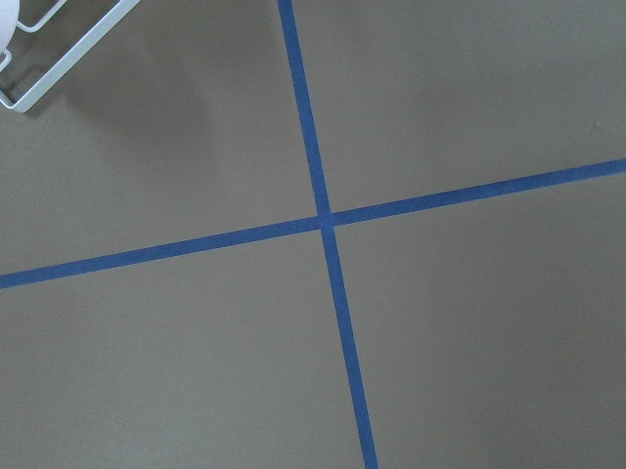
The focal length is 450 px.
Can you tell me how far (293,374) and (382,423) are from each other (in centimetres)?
7.7

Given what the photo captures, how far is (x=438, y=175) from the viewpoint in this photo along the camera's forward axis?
0.334 m

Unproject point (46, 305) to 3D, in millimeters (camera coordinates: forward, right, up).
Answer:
(344, -202, -52)

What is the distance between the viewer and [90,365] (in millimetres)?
346

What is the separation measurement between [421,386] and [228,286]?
0.535 feet

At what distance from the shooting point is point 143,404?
0.347m

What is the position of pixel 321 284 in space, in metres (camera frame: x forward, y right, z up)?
(0.340, 0.006, -0.036)

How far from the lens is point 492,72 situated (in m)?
0.330

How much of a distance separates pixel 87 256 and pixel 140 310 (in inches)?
2.22

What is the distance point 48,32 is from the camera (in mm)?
332

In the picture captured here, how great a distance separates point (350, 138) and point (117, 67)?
179 mm

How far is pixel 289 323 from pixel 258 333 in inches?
0.95

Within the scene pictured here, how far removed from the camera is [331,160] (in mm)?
335

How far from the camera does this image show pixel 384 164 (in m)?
0.334

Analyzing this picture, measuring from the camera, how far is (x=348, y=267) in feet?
1.112

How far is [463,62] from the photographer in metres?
0.330

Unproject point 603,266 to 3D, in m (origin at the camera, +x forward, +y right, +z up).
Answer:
(0.336, 0.214, -0.022)

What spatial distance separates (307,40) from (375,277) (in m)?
0.180
